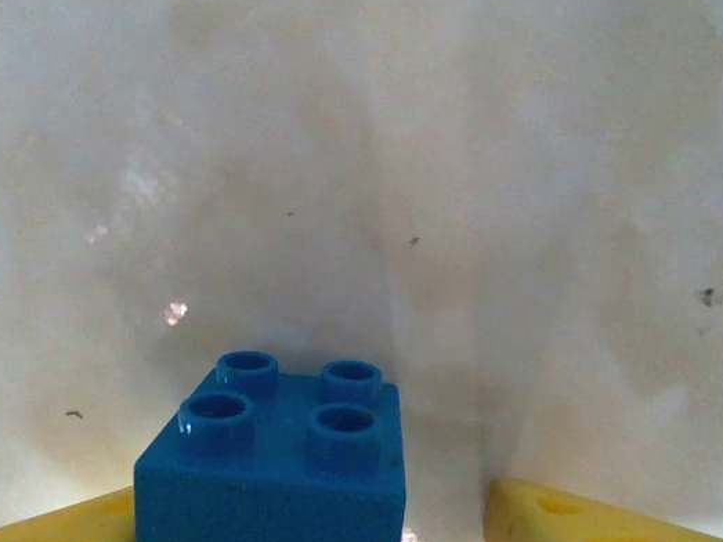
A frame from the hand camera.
### I need the actual distance from point <669, 382> to point <432, 260>, not the on-screen one.
Around 4.3 cm

### Between point <202, 495> and point <476, 297>, how far is it?
Around 5.0 cm

### Depth of point <469, 288> from the viewer?
Around 8.7 cm

